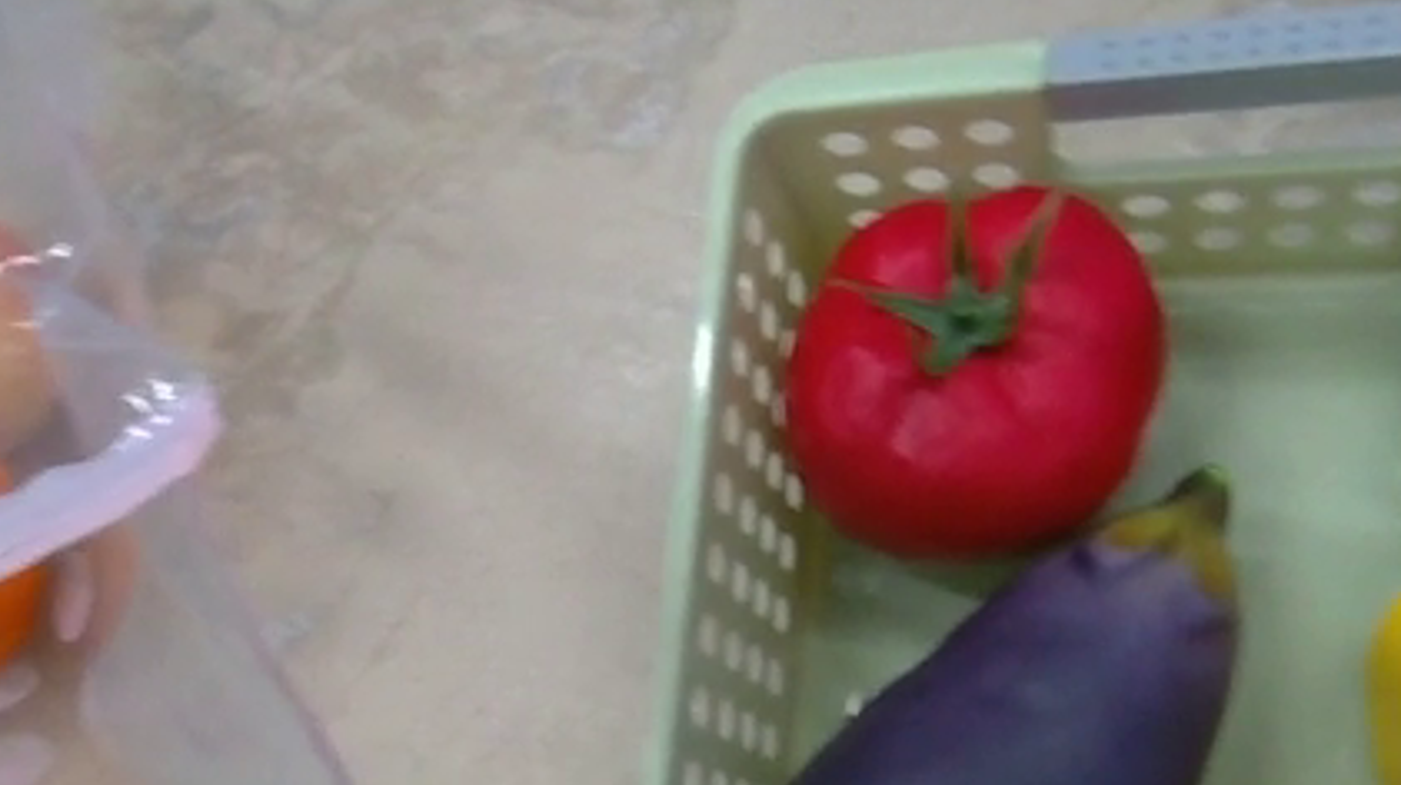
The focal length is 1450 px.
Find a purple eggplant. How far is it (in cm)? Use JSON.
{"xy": [1036, 733], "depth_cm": 26.7}
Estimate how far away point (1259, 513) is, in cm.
31.7
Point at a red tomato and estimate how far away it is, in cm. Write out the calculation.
Location: (976, 360)
Edge pixels: (787, 372), (1163, 372)
Apparent size = 1163 - 787 = 376 px
True size ≈ 7.3 cm
Depth = focal length × true size / apparent size = 1450 × 7.3 / 376 = 28.2 cm
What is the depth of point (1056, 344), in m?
0.280
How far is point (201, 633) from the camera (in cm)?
42.4
